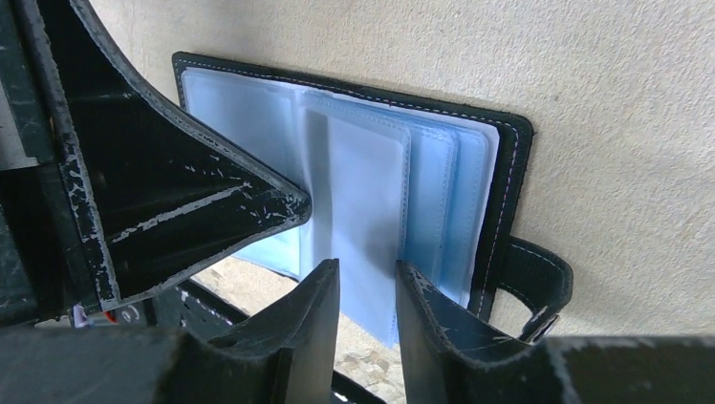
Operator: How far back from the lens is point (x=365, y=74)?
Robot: 14.5 centimeters.
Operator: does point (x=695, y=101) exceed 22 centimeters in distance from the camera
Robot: No.
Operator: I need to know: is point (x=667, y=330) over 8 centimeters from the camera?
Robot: Yes.
